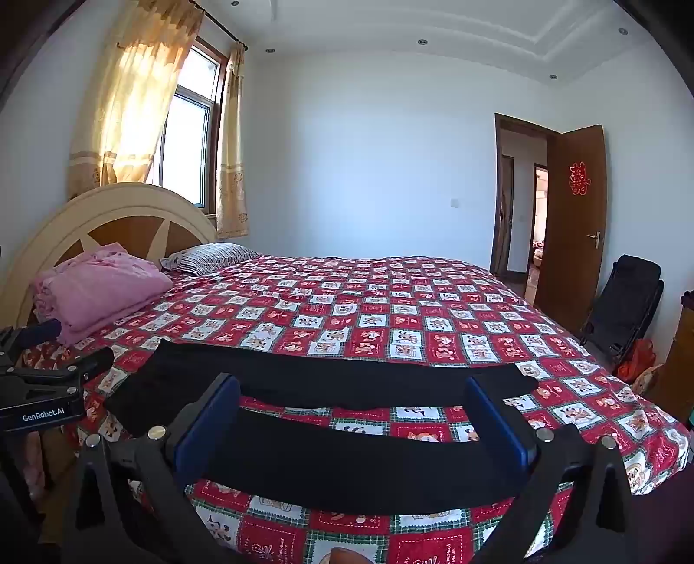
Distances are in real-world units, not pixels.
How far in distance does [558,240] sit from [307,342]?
2.836 meters

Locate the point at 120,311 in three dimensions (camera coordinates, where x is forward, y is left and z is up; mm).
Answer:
(676, 800, -45)

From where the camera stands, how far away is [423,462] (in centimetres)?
30.5

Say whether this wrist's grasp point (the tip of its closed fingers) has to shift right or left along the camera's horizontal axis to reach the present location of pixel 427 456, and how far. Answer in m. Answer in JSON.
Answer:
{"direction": "right", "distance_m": 0.107}

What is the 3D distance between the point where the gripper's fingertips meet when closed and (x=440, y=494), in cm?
26.5

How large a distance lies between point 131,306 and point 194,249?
755 mm

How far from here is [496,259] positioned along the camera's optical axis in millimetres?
2443

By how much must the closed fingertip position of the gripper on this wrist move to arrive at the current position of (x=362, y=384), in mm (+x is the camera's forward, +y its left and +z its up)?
(346, -22, -122)

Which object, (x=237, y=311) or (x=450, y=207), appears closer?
(x=237, y=311)

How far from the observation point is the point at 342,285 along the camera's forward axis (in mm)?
1113

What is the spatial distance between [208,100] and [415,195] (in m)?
2.060

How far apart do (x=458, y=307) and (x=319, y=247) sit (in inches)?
74.39

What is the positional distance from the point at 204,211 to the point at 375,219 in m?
1.531

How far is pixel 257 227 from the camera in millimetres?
2559

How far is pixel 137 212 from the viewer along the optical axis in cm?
103.9

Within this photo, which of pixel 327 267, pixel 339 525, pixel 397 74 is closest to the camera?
pixel 339 525

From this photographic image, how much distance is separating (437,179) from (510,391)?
2293mm

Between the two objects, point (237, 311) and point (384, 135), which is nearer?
point (237, 311)

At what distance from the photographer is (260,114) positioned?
2.169 metres

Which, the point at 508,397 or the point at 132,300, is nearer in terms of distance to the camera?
the point at 508,397

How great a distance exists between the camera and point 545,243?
7.922 ft

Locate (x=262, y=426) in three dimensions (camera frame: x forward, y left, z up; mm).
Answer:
(365, 136, -198)

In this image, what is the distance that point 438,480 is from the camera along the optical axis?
0.898 ft

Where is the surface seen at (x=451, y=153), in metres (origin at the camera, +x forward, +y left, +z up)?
(2.139, -0.963, 1.380)

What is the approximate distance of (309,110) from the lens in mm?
2133

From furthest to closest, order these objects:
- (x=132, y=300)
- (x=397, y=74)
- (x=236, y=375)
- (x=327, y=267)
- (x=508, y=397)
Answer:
1. (x=397, y=74)
2. (x=327, y=267)
3. (x=132, y=300)
4. (x=236, y=375)
5. (x=508, y=397)

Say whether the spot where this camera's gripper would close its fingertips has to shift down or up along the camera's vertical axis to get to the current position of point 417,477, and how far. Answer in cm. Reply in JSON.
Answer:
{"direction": "down", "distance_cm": 19.6}
